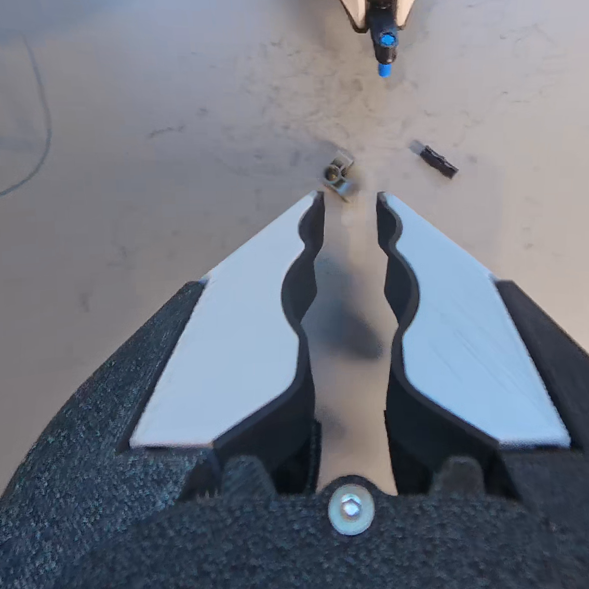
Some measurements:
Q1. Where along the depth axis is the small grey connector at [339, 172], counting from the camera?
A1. about 15.8 centimeters

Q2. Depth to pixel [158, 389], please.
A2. about 7.7 centimeters

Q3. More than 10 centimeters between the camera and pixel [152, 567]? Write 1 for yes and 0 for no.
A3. 0

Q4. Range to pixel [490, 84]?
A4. about 15.1 centimeters

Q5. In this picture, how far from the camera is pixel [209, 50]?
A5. about 16.7 centimeters

